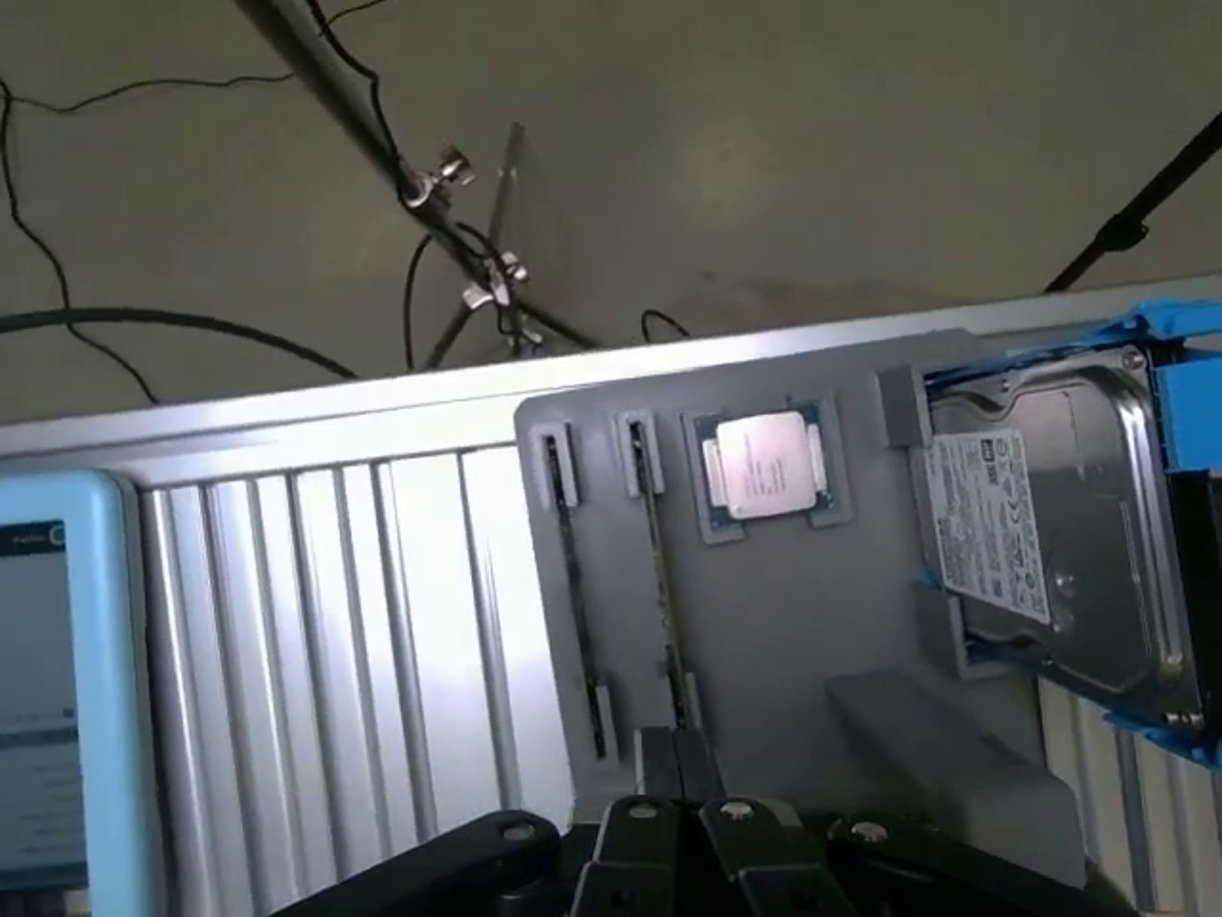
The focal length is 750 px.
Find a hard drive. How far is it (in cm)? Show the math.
Position in the image: (1051, 511)
Opposite edges: (1027, 368), (1077, 693)
Size in pixels = sqrt((1077 - 1027)**2 + (693 - 368)**2) = 329 px
True size ~ 10.0 cm
Distance from the camera = focal length * true size / size in pixels = 750 * 10.0 / 329 = 22.8 cm
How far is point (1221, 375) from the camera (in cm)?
17.7
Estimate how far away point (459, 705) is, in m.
0.338
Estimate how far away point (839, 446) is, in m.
0.319
